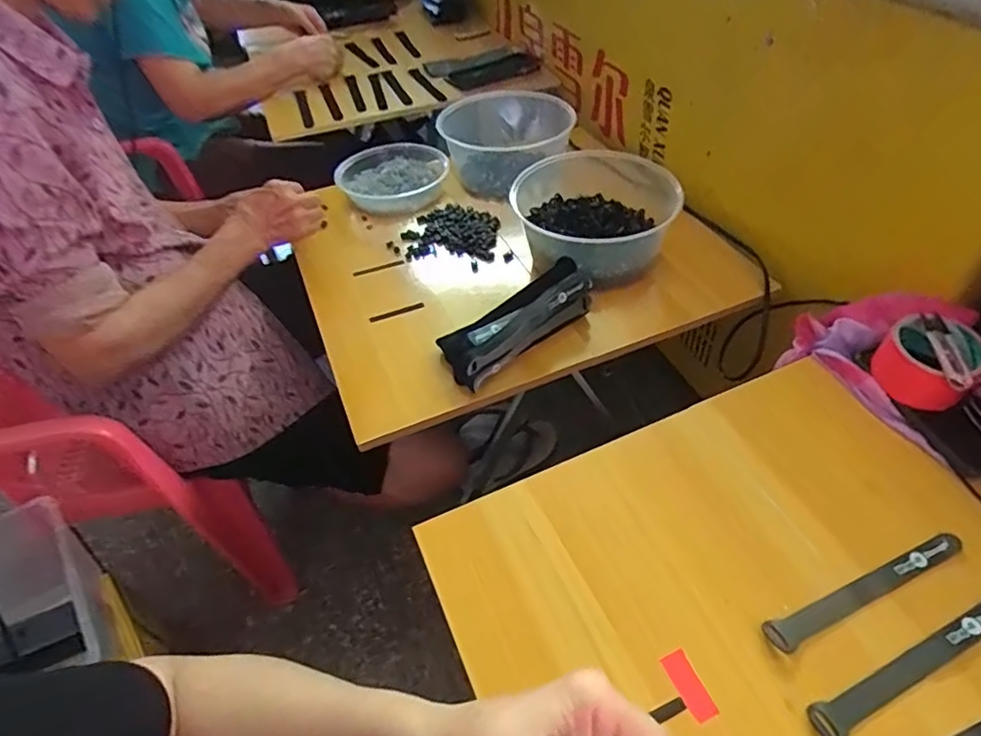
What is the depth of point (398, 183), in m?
0.954
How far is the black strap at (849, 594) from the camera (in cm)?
45.1
